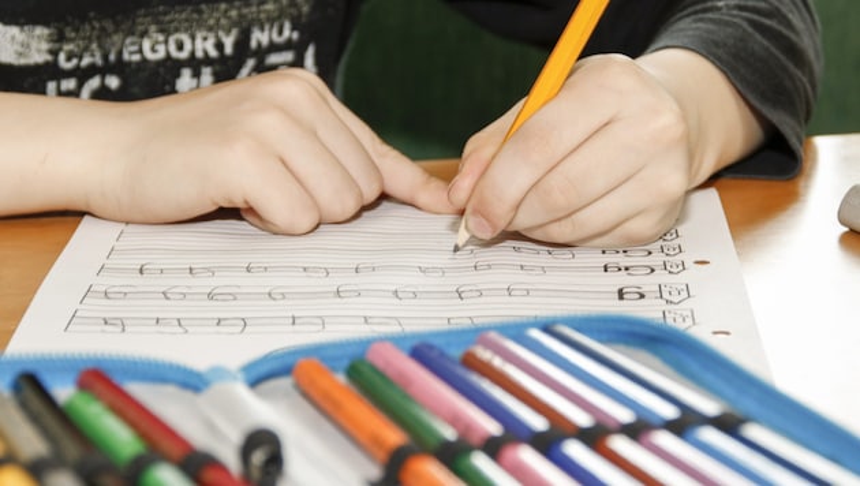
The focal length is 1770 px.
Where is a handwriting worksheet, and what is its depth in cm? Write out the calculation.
Position in the image: (367, 283)
Opposite edges: (34, 299), (739, 277)
Span in pixels = √((739 − 34)² + (299 − 277)²) = 705 px
True span ≈ 21.2 cm
Distance from the camera = focal length × true span ÷ span in pixels = 1770 × 21.2 ÷ 705 = 53.2 cm
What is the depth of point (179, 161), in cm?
57.3
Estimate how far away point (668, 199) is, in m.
0.556
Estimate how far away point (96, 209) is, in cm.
58.6
